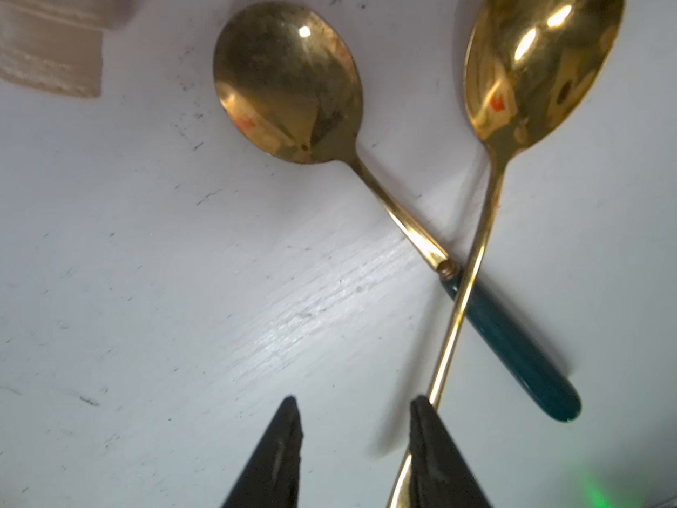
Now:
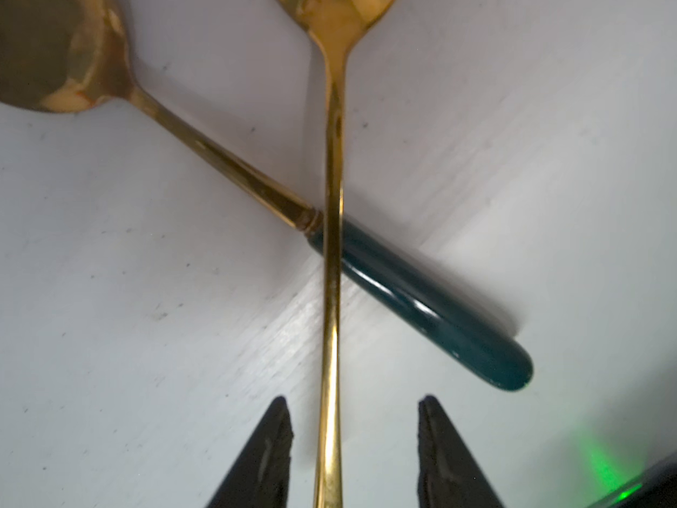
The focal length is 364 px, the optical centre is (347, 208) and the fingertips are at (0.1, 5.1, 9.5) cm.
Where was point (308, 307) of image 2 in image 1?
[416, 328]
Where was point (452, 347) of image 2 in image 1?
[525, 379]
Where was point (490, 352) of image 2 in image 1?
[552, 388]
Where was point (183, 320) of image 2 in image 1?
[321, 322]
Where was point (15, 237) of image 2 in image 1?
[223, 239]
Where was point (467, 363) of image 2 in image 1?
[533, 393]
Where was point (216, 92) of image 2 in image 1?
[404, 167]
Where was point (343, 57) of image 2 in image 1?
[504, 163]
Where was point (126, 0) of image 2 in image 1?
[364, 100]
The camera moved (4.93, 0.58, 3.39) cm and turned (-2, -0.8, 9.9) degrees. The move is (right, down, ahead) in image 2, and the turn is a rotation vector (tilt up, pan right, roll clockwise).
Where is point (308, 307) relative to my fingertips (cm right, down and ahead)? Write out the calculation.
In image 1: (416, 328)
Lens distortion: small
Corrected for the turn = (416, 328) rotated by (2, 0.8, -9.9) degrees = (439, 301)
Parallax in x = 439 − 308 = 131 px
Pixels from centre = 439 − 347 = 92 px
Depth = (focal length × move right − pixels from centre × move ahead) ÷ parallax = (364 × 4.93 − 92 × 3.39) ÷ 131 = (1794.52 − 311.88) ÷ 131 = 1482.64 ÷ 131 = 11.3 cm
Right of the camera ≈ -1.2 cm
Down from the camera ≈ 2.9 cm
Offset = (right, down, depth) − fingertips = (-1.2, 2.9, 11.3) − (0.1, 5.1, 9.5) = (-1.3, -2.2, 1.8) cm
Between the fingers? no
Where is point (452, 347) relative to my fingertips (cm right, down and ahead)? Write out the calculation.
In image 1: (525, 379)
Lens distortion: small
Corrected for the turn = (525, 379) rotated by (2, 0.8, -9.9) degrees = (554, 332)
Parallax in x = 554 − 452 = 102 px
Pixels from centre = 554 − 347 = 207 px
Depth = (focal length × move right − pixels from centre × move ahead) ÷ parallax = (364 × 4.93 − 207 × 3.39) ÷ 102 = (1794.52 − 701.73) ÷ 102 = 1092.79 ÷ 102 = 10.7 cm
Right of the camera ≈ 3.1 cm
Down from the camera ≈ 3.8 cm
Offset = (right, down, depth) − fingertips = (3.1, 3.8, 10.7) − (0.1, 5.1, 9.5) = (3.0, -1.3, 1.2) cm
Between the fingers? no
